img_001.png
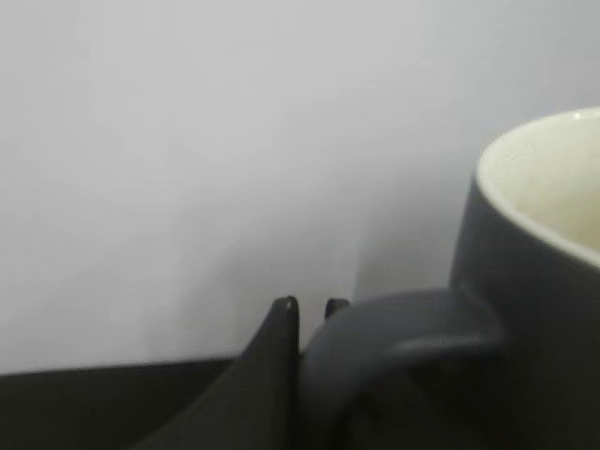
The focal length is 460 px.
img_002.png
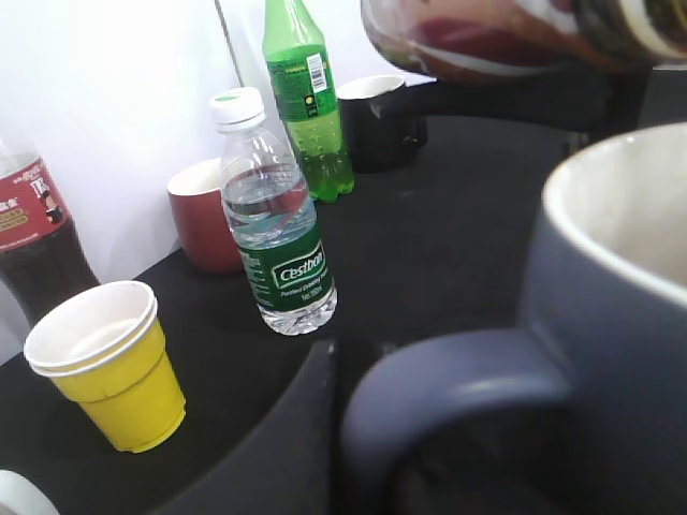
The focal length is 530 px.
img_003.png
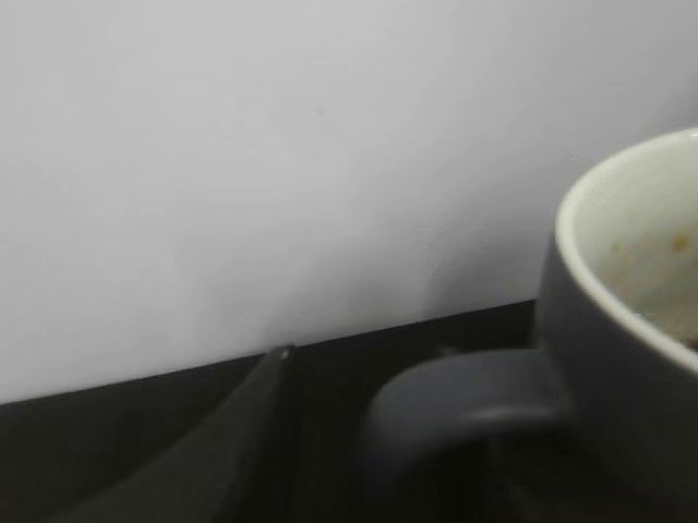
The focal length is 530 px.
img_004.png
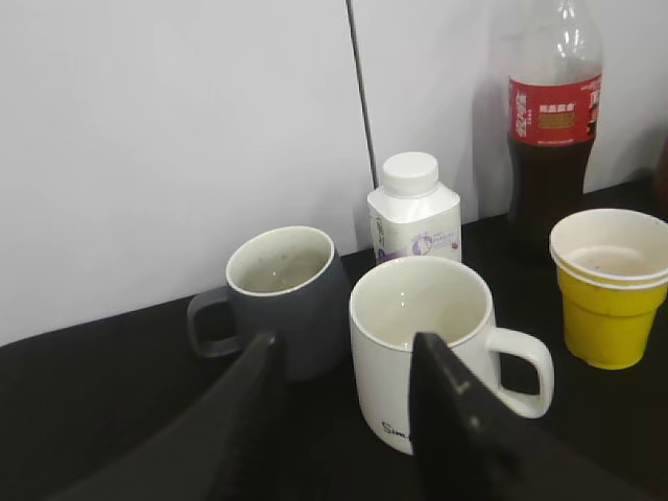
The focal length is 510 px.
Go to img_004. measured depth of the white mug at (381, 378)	28 cm
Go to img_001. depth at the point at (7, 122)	17 cm
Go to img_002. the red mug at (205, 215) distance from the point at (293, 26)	20 cm
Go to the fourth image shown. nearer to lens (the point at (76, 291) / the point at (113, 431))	the point at (113, 431)
